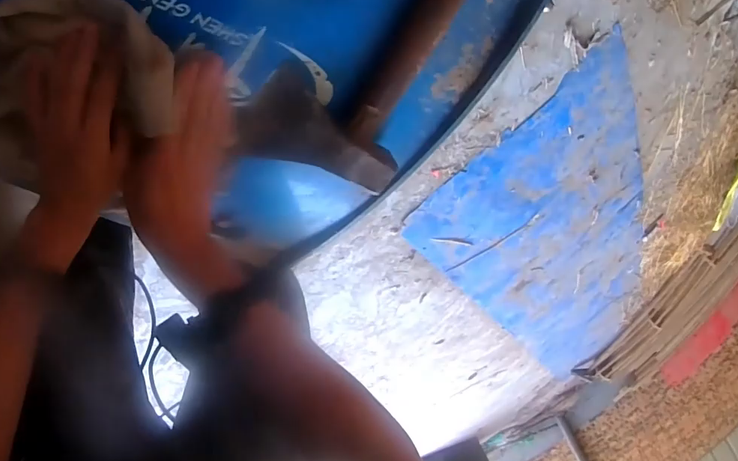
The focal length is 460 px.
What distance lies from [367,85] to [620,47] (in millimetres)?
1419

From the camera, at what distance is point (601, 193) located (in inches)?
78.71

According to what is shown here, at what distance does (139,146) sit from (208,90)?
73 mm

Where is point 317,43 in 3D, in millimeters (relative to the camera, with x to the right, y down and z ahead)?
(-39, -155, 361)

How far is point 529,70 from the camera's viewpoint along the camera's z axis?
1.262m

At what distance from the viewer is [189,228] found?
0.368 meters

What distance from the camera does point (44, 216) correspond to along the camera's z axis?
1.034 ft

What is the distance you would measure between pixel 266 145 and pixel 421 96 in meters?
0.158

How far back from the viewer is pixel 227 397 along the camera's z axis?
1.273 feet

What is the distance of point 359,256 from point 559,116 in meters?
0.824

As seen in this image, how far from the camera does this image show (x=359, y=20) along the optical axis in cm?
36.2

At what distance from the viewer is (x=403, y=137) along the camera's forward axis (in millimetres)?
472

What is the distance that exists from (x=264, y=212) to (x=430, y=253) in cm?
100.9

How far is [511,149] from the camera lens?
144.1 centimetres

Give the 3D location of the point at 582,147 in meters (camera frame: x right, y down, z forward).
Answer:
(0.851, -0.286, 1.653)

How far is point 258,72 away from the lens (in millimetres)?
356

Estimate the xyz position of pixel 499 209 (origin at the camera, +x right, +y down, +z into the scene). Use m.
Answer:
(0.479, -0.065, 1.645)
